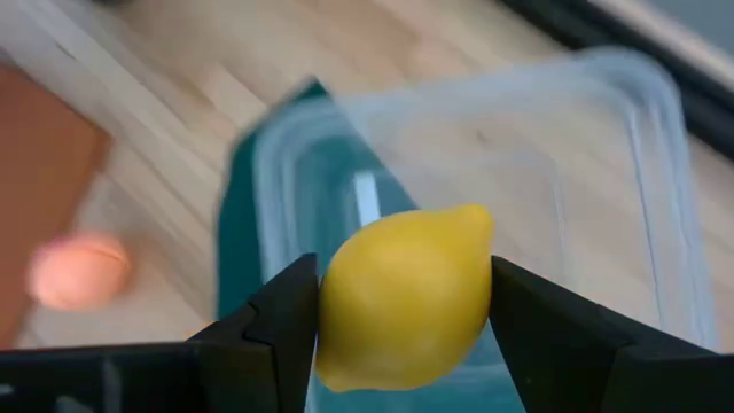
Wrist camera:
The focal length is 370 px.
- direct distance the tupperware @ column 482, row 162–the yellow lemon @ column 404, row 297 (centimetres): 15.6
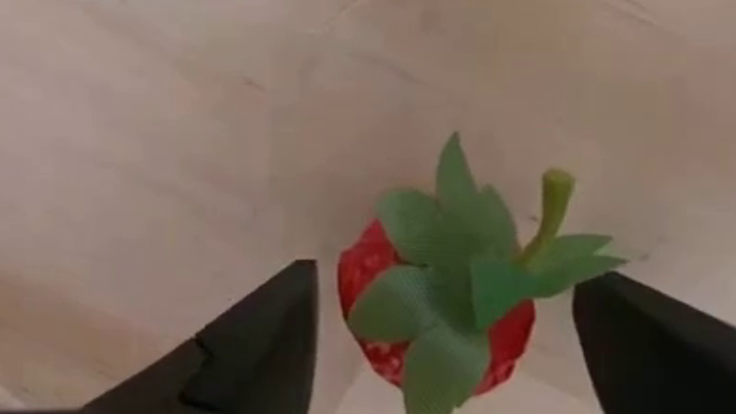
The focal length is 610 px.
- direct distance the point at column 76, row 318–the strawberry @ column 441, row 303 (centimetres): 8.5
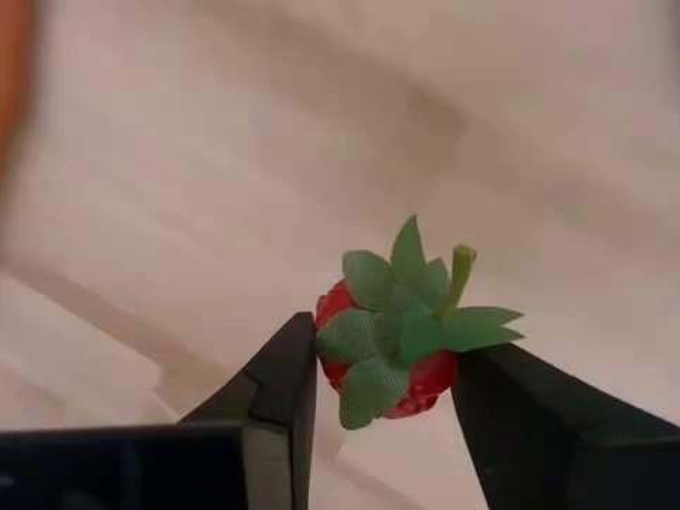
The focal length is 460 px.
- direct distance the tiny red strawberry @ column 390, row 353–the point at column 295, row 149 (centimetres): 9.0
